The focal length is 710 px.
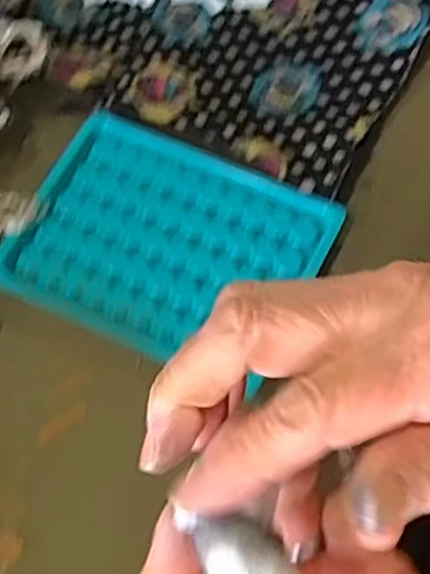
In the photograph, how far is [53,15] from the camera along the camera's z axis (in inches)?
14.96

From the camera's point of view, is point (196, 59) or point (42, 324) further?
point (196, 59)

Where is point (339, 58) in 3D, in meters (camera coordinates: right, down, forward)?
(0.061, -0.110, 0.350)

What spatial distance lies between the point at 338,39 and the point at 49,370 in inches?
8.24

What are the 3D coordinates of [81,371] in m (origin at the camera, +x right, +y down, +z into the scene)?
(-0.056, 0.036, 0.301)

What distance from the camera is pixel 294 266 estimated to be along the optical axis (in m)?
0.31

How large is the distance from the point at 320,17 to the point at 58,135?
0.14 metres

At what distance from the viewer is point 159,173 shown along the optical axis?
0.33m

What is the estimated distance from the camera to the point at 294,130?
333 mm

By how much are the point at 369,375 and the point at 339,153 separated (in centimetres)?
16.6

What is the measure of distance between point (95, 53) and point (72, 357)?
0.513 ft

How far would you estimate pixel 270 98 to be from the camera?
344 millimetres

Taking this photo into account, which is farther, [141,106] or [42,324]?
[141,106]

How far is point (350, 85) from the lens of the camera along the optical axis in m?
0.34

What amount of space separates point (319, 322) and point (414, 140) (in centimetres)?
16.4

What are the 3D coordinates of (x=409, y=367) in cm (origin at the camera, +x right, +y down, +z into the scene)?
(4.9, 2.0, 17.6)

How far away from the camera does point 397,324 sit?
0.604 feet

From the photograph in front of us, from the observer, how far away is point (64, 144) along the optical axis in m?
0.35

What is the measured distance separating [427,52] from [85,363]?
8.44 inches

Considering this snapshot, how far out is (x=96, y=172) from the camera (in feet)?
1.10
